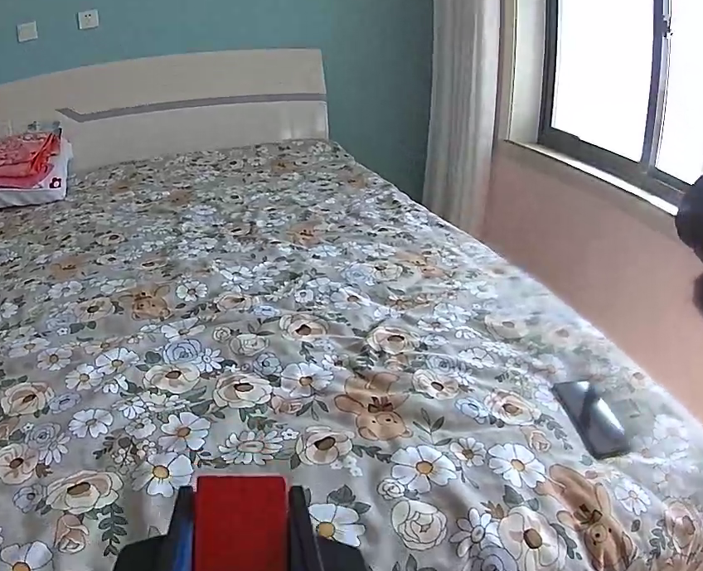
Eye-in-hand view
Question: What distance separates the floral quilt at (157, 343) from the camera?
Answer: 80.3cm

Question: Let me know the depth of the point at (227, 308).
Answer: 92.3cm

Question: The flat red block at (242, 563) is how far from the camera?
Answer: 9.0cm

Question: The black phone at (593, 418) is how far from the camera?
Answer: 72.1cm

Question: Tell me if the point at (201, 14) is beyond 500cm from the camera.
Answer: No

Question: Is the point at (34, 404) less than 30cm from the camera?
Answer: No

